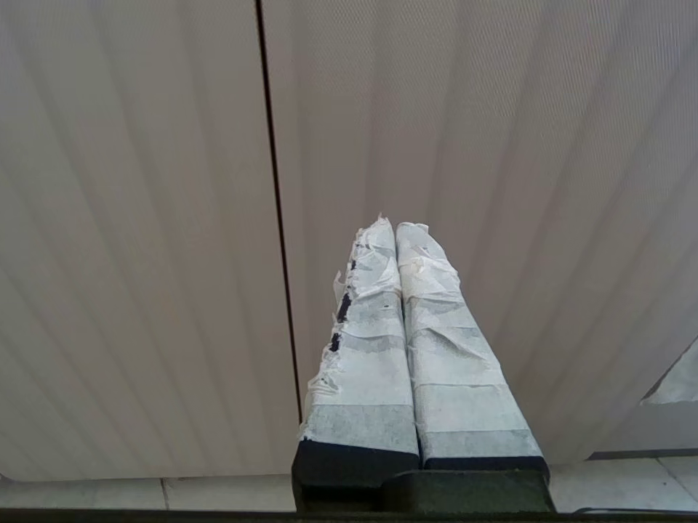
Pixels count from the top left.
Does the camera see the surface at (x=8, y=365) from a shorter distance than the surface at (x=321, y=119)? no
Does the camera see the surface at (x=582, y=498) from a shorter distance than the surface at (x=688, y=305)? no
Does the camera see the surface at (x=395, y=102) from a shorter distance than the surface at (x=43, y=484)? yes
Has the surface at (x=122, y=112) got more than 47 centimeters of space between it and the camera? no
